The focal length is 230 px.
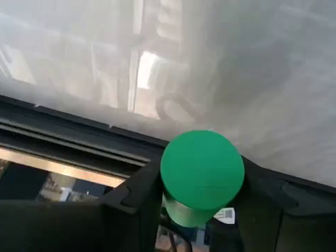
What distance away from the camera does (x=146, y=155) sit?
0.179 metres

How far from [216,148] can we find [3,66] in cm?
14.2

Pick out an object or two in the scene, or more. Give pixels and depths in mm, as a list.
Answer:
- green cylinder block (201, 176): 83 mm

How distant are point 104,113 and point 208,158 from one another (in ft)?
0.344

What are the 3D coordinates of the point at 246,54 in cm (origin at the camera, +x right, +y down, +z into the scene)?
(3.5, -3.2, 10.0)

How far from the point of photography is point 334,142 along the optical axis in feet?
0.452

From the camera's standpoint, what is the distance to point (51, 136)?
179mm

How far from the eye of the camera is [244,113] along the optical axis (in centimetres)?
13.4

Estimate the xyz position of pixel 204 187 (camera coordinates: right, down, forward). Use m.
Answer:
(0.013, 0.022, 0.082)

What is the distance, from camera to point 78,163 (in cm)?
21.8

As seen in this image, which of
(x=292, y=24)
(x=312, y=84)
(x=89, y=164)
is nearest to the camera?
(x=292, y=24)

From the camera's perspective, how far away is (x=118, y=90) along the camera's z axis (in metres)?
0.140

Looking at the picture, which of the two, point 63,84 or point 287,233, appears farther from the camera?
point 63,84

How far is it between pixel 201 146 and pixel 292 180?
133 millimetres

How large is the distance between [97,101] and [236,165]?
0.351 ft

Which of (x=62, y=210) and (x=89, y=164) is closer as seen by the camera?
(x=62, y=210)

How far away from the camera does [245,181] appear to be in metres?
0.094

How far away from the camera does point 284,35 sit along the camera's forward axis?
0.291 feet
